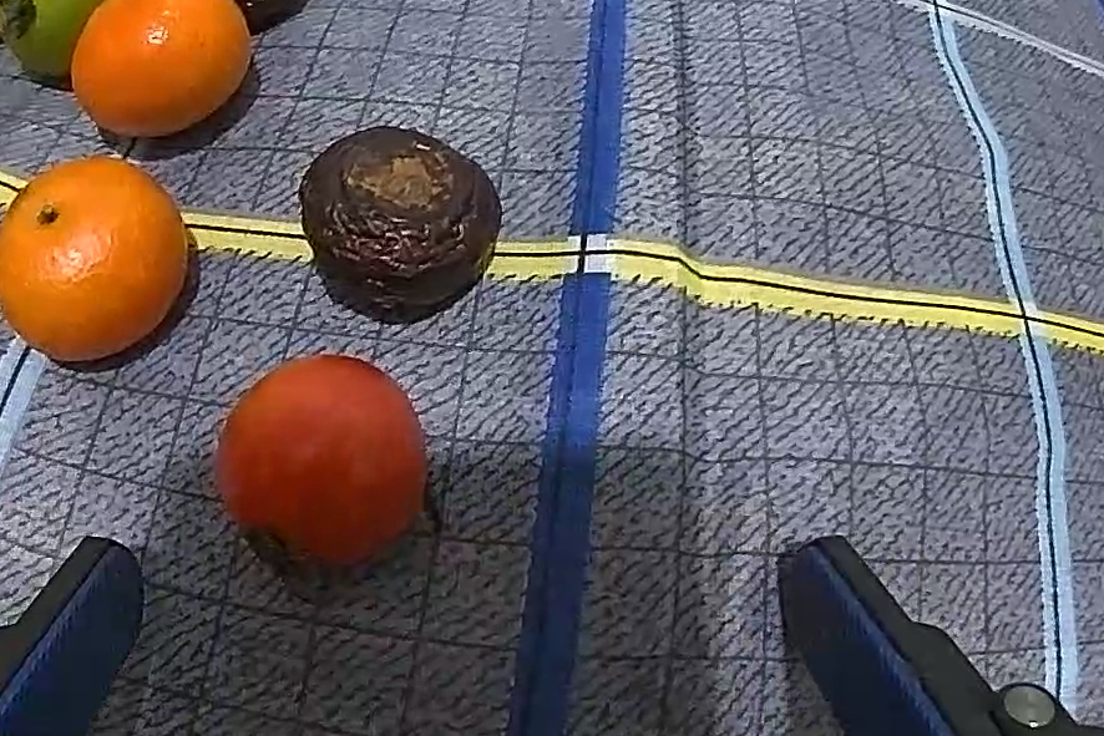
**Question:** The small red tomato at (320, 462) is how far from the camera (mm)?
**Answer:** Its depth is about 100 mm.

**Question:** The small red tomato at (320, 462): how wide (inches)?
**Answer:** Probably around 1.2 in.

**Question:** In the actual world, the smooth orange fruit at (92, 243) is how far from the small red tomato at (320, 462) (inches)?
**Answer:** Best guess: 2.2 in.

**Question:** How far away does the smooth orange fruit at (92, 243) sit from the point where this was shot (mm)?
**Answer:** Estimated at 118 mm.

